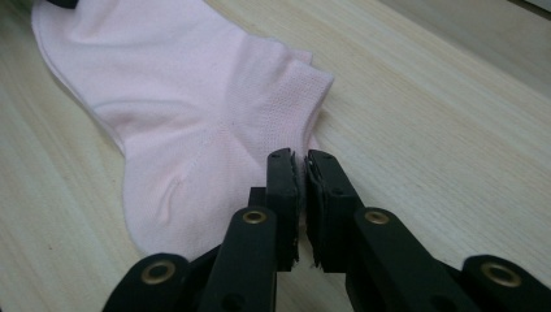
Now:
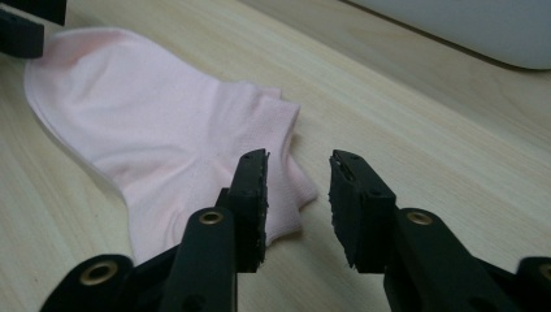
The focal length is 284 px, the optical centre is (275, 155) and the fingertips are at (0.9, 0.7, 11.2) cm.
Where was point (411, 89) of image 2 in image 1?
[474, 56]
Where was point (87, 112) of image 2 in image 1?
[94, 50]
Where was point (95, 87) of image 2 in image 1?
[105, 23]
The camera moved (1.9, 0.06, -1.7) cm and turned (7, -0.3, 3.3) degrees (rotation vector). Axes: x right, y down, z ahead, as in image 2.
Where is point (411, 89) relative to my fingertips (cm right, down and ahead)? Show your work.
Match in image 1: (474, 56)
Lens distortion: small
Without the rotation = (474, 56) rotated by (-7, 0.3, -3.3) degrees = (464, 82)
Parallax in x = 464 - 411 = 53 px
Pixels from centre = 464 - 275 = 189 px
Depth = (focal length * move right - pixels from centre * move ahead) / parallax = (284 * 1.9 - 189 * (-1.7)) / 53 = (539.6 - (-321.3)) / 53 = 860.9 / 53 = 16.2 cm
Right of the camera = (x - centre x) * depth / focal length = (411 - 275) * 16.2 / 284 = 7.8 cm
Down from the camera = (y - centre y) * depth / focal length = (89 - 155) * 16.2 / 284 = -3.8 cm
From the fingertips = (right, down, depth) - fingertips = (7.8, -3.8, 16.2) - (0.9, 0.7, 11.2) = (6.9, -4.5, 5.0) cm
Between the fingers? no
